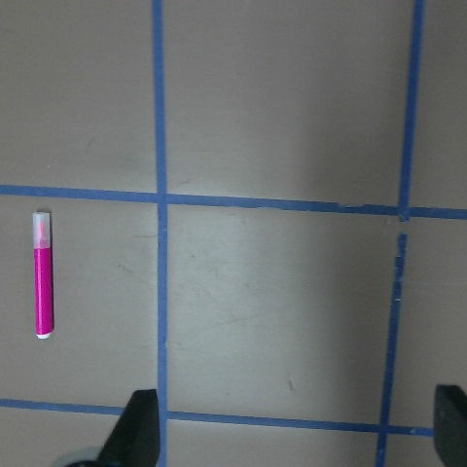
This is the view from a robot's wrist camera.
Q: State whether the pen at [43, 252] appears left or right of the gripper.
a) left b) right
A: a
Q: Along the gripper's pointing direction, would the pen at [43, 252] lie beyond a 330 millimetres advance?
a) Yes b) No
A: b
